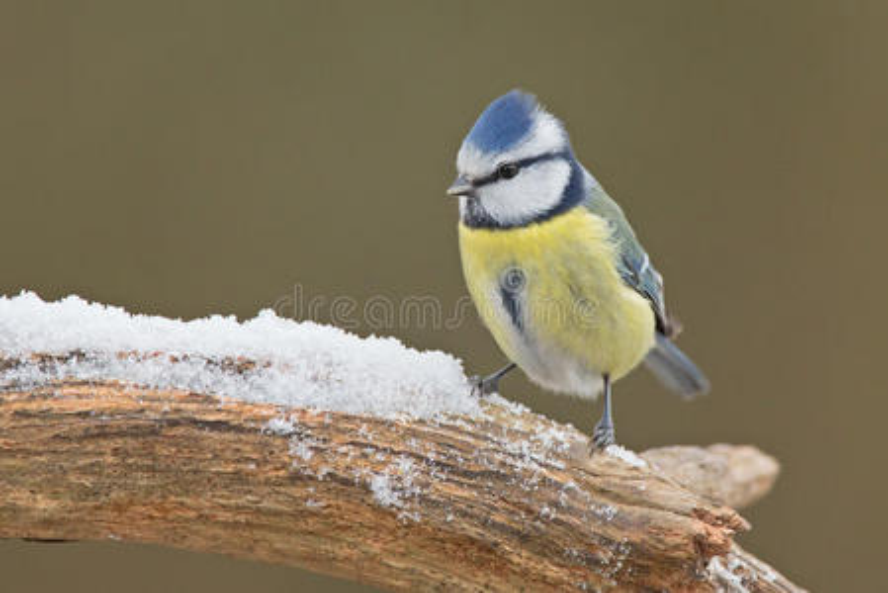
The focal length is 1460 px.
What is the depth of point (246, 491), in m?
0.283
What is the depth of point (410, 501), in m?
0.286
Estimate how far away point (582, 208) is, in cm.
33.6
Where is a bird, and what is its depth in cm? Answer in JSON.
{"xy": [558, 263], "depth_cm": 32.5}
